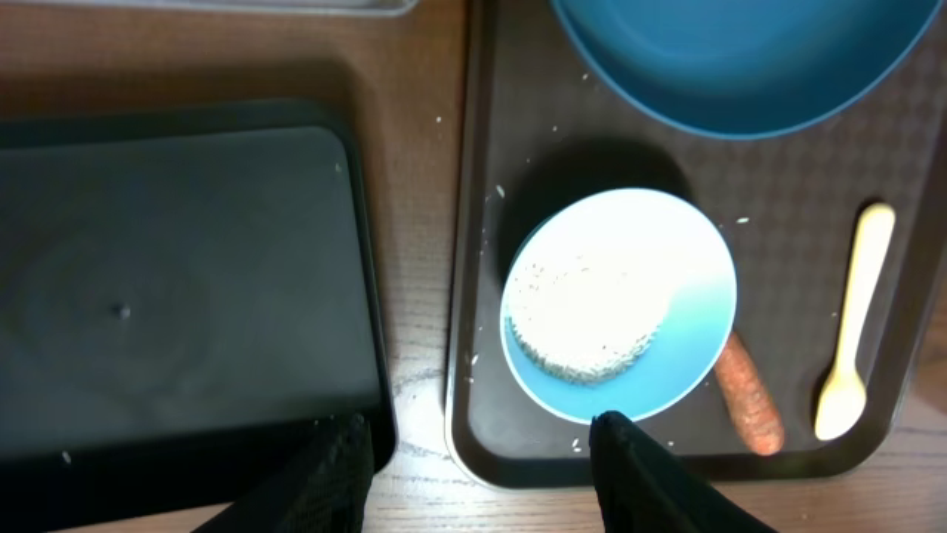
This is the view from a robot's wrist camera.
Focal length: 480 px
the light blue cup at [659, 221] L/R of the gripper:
right
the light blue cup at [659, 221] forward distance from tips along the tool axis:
0.157 m
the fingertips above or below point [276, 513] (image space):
above
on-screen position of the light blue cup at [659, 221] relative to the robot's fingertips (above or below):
above
